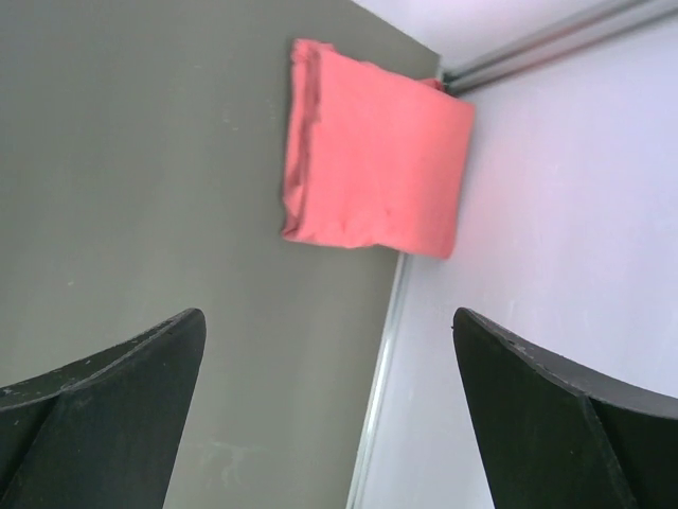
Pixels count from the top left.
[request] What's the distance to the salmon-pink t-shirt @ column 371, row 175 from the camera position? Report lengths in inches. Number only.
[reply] 18.2
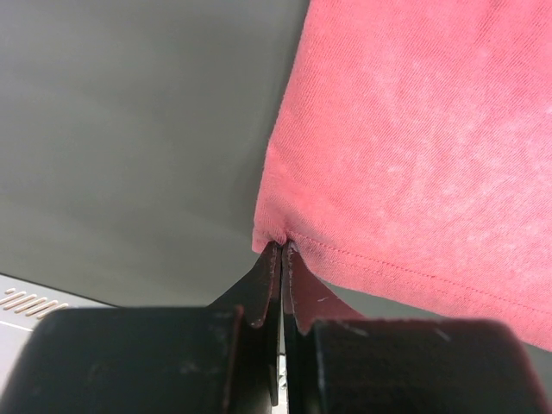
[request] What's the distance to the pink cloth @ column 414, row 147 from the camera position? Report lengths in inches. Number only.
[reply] 4.5
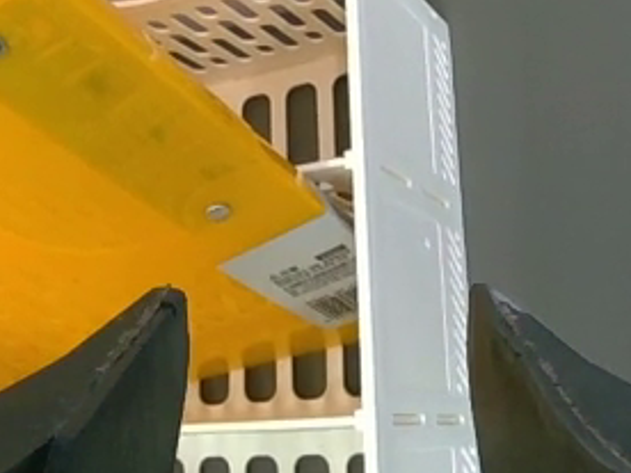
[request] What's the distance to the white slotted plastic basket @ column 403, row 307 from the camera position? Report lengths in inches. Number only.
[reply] 11.5
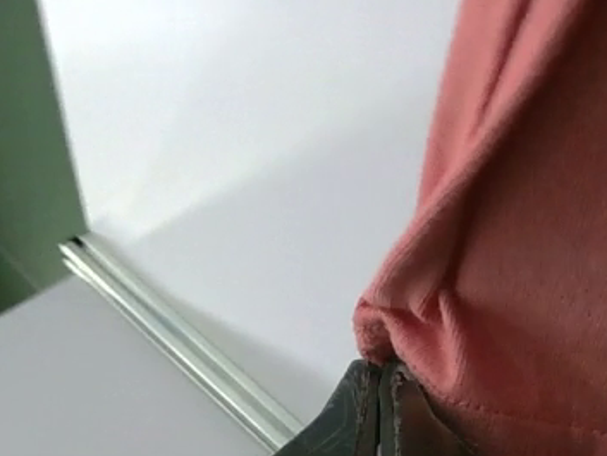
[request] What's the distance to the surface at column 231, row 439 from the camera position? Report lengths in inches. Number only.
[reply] 26.1
